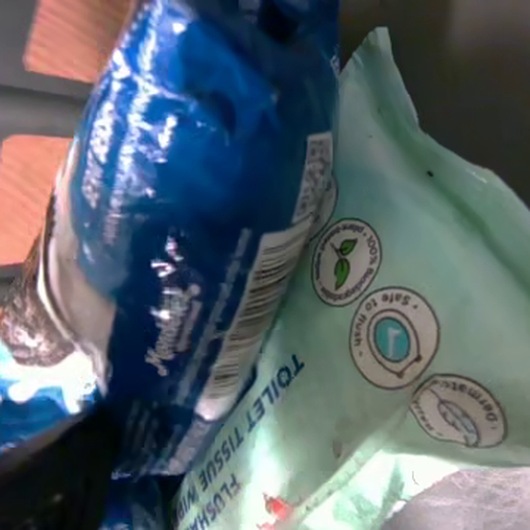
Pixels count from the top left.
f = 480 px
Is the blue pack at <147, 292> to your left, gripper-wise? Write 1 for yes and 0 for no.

1

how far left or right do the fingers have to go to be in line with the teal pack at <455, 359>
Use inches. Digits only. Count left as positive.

-0.7

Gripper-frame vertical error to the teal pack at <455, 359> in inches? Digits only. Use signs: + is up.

1.2

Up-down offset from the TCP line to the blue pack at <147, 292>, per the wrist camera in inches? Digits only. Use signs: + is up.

1.6

